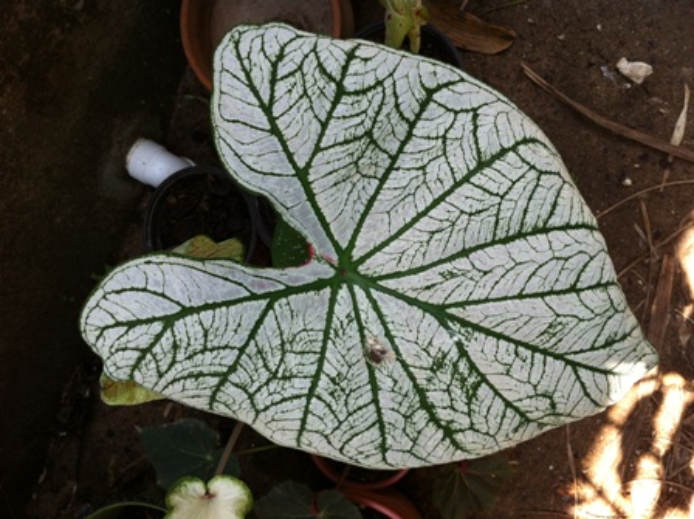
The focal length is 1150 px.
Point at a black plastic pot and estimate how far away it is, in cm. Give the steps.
Pixel: (200, 209)
Opposite edges: (146, 213), (257, 208)
Apparent size = √((257 - 146)² + (213 - 208)²) = 111 px
Real size ≈ 10.1 cm
Depth = focal length × real size / apparent size = 1150 × 10.1 / 111 = 104.6 cm
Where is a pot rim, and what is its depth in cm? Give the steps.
Pixel: (188, 174)
Opposite edges: (147, 203), (257, 206)
Apparent size = √((257 - 147)² + (206 - 203)²) = 110 px
Real size ≈ 9.7 cm
Depth = focal length × real size / apparent size = 1150 × 9.7 / 110 = 101.4 cm
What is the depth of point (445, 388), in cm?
76.6
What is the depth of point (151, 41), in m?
1.08
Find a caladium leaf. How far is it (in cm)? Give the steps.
Pixel: (388, 271)
Opposite edges: (113, 271), (634, 318)
Apparent size = √((634 - 113)² + (318 - 271)²) = 523 px
Real size ≈ 34.7 cm
Depth = focal length × real size / apparent size = 1150 × 34.7 / 523 = 76.3 cm
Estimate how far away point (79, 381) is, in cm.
110.9
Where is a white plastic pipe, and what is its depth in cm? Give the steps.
Pixel: (154, 163)
Opposite edges: (126, 158), (194, 164)
Apparent size = √((194 - 126)² + (164 - 158)²) = 68 px
Real size ≈ 6.4 cm
Depth = focal length × real size / apparent size = 1150 × 6.4 / 68 = 108.2 cm
